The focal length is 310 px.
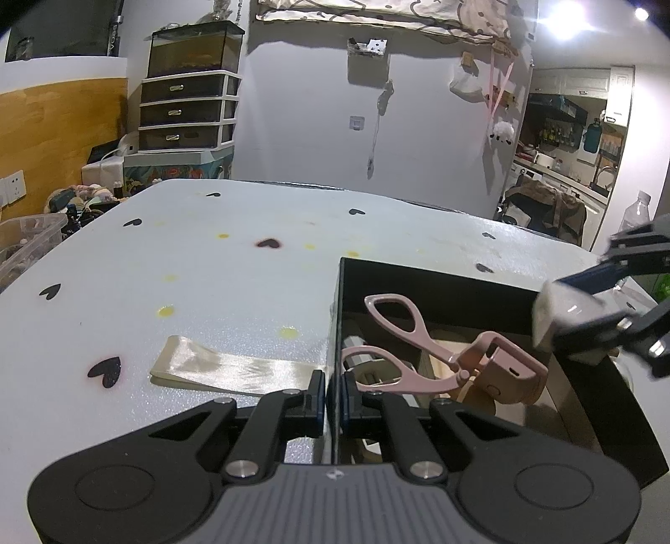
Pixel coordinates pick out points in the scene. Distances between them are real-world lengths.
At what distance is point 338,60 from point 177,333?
1.13 meters

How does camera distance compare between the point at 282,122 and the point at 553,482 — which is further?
the point at 282,122

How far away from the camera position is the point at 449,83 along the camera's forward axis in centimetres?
89.4

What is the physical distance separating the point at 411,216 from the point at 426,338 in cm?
39.2

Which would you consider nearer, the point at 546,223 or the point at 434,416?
the point at 434,416

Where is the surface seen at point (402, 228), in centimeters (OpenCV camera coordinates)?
(10.5, -11.8, 46.4)

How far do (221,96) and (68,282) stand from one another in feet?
2.81

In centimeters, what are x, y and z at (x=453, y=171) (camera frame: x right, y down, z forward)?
(47.4, -53.2, 110.0)

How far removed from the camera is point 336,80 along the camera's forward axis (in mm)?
929

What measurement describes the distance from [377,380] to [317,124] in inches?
44.35

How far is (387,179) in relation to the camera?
3.741 ft

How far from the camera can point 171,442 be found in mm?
63

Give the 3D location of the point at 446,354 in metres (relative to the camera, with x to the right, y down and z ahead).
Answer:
(0.064, 0.029, 0.171)

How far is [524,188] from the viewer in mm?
1032

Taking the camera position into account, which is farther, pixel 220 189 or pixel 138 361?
pixel 220 189

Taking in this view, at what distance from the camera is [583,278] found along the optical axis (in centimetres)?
16.0

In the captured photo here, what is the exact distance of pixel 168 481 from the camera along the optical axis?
5.0 cm

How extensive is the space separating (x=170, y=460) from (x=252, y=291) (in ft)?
0.74

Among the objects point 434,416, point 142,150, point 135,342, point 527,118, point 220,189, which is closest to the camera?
point 434,416

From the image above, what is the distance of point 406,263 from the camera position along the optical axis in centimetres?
36.6

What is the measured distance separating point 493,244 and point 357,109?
82.1cm

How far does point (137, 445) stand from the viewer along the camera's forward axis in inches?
2.38

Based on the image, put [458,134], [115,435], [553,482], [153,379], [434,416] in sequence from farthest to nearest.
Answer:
[458,134] > [153,379] > [115,435] > [434,416] > [553,482]
